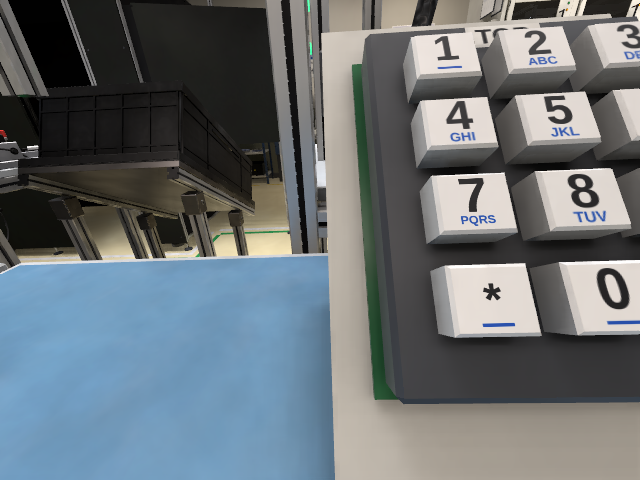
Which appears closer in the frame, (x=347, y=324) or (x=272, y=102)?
(x=347, y=324)

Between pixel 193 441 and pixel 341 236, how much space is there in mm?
122

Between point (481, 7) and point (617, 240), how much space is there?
322.9 centimetres

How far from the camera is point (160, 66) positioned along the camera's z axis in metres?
1.79

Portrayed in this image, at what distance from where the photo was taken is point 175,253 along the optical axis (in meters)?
2.29

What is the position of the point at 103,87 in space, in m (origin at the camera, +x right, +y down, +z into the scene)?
(-0.573, -0.404, 0.684)

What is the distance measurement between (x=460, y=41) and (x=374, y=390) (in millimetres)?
127

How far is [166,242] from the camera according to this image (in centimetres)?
229.0

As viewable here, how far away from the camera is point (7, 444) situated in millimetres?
128

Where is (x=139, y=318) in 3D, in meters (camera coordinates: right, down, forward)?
(-0.145, 0.063, 0.207)

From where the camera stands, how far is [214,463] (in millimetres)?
116

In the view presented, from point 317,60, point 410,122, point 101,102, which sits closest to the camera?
point 410,122

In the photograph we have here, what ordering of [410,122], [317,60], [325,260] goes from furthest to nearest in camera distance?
[317,60] > [325,260] > [410,122]

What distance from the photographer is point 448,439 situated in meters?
0.09

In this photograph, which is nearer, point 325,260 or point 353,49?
point 353,49

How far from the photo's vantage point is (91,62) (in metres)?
1.73

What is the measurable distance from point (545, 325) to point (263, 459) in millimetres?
125

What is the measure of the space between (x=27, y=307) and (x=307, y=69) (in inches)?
13.62

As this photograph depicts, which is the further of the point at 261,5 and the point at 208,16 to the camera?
the point at 261,5

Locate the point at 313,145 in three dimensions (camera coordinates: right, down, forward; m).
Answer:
(-0.008, -0.113, 0.308)

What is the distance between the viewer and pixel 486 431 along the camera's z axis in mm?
90

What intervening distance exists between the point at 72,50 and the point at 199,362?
13.916 feet

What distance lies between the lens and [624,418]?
0.09 metres
